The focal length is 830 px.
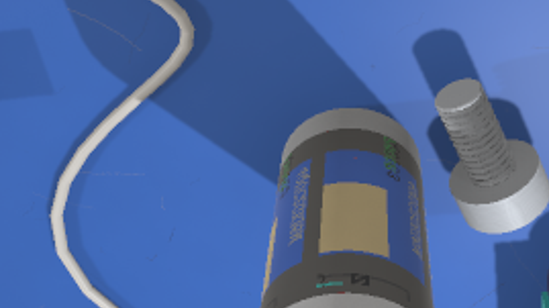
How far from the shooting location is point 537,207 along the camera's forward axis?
31.9 cm

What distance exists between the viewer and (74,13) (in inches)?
12.82

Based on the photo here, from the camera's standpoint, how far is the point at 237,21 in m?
0.321

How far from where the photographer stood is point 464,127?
0.307m

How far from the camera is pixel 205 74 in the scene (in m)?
0.336

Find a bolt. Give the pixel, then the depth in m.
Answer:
(492, 168), 0.318 m

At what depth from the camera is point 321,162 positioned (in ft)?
1.029

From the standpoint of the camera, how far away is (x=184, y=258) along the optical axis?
0.397 meters

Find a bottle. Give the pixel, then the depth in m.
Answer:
(347,302), 0.253 m

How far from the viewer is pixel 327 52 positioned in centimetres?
32.5
